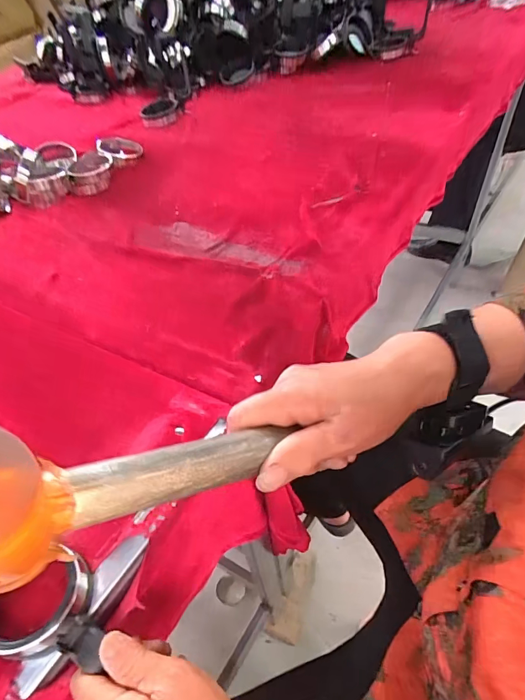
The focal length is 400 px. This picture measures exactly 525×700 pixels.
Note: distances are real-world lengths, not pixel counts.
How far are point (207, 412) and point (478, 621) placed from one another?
25.5cm

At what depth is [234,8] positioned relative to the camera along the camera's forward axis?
101.5 centimetres

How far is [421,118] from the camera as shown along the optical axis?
80.4cm

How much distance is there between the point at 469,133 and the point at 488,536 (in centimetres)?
81.8

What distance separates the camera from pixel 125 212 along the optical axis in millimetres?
648

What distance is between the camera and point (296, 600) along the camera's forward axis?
0.833 metres

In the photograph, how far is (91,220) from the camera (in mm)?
633

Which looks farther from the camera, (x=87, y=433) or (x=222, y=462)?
(x=87, y=433)

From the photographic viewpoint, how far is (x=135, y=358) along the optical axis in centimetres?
42.0

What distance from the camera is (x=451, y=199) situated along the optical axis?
1.625 metres

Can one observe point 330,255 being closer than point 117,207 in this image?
Yes

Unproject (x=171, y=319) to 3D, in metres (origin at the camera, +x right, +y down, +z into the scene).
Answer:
(-0.094, -0.022, 0.444)

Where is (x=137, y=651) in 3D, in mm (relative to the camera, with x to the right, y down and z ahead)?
(-77, 186, 213)

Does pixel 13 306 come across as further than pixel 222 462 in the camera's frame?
Yes

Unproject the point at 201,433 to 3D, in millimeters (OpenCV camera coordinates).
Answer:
(-53, 79, 345)

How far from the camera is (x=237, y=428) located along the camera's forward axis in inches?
9.58

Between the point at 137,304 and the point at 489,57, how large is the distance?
1093 millimetres

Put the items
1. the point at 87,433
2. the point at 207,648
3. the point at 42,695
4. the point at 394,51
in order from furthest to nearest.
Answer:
the point at 394,51 → the point at 207,648 → the point at 87,433 → the point at 42,695

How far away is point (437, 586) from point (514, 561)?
0.076 m

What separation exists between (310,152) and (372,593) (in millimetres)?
909

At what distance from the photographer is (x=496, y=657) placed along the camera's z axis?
0.148 meters

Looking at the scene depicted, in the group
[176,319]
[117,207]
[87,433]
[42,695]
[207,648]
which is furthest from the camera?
[207,648]

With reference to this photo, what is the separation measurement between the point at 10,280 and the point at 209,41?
72.9 centimetres
